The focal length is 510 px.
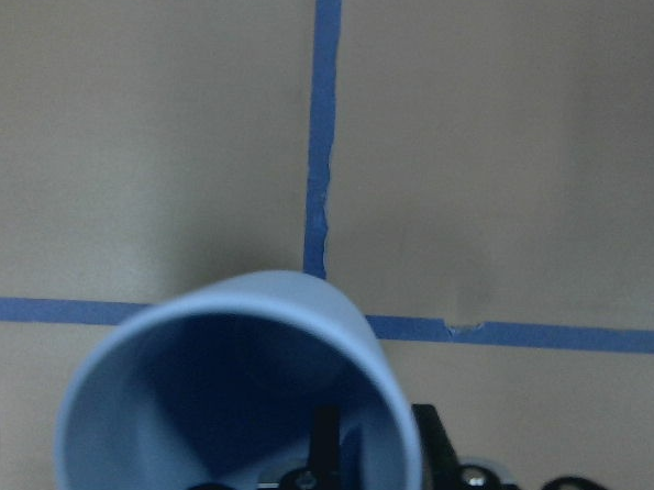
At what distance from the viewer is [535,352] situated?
20.5 centimetres

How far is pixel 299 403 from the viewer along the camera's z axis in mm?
201

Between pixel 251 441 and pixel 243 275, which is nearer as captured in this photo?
pixel 251 441

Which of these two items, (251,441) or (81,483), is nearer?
(81,483)

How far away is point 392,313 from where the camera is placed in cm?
20.6

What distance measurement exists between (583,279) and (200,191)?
15.6cm

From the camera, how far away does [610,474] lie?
0.209 m

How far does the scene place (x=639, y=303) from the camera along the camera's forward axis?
7.94 inches

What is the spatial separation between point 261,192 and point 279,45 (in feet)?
0.186

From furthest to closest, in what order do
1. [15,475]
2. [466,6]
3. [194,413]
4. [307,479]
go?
[15,475]
[466,6]
[194,413]
[307,479]

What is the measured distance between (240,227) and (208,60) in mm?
65

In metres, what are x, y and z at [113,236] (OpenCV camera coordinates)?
(-0.086, -0.003, 0.207)

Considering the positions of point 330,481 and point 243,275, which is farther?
point 243,275

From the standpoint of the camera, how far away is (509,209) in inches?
7.86

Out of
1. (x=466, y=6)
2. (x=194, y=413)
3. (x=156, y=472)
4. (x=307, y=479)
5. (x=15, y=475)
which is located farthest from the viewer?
(x=15, y=475)

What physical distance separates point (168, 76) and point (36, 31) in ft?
0.177

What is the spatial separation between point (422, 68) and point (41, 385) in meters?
0.202

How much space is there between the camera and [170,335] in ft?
0.479

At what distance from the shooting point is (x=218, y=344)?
19.0 cm

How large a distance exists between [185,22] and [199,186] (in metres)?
0.062

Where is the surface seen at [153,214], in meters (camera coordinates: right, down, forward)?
(-0.069, -0.012, 0.205)

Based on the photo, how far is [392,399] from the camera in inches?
5.09

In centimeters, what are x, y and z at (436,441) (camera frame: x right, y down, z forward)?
(2.9, 5.1, 13.1)
